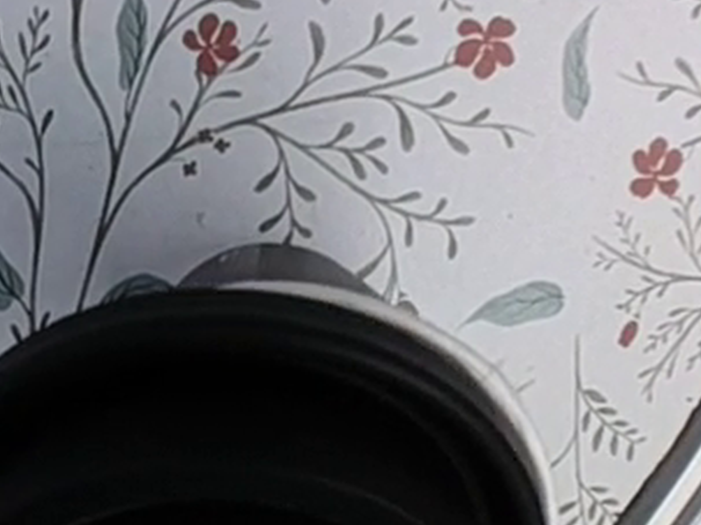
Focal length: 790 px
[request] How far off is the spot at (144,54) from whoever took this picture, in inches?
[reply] 7.8 inches
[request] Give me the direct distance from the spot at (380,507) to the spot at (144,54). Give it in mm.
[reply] 158 millimetres
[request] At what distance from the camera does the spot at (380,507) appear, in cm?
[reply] 7.6 centimetres
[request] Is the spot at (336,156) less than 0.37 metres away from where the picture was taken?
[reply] yes
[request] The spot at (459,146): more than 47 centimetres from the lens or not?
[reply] no
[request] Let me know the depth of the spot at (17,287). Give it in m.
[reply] 0.207 metres
